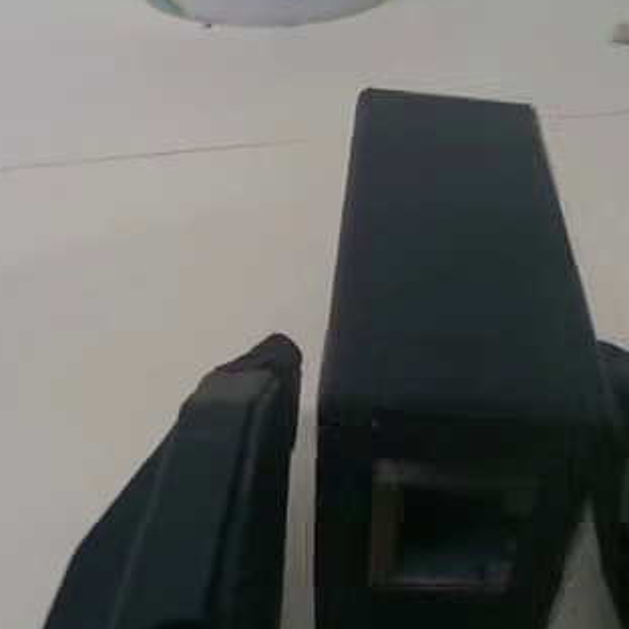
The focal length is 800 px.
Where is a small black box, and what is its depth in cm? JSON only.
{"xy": [453, 316], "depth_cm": 7.5}
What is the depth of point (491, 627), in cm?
7.6
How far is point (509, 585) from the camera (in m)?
0.071
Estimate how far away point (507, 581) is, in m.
0.071
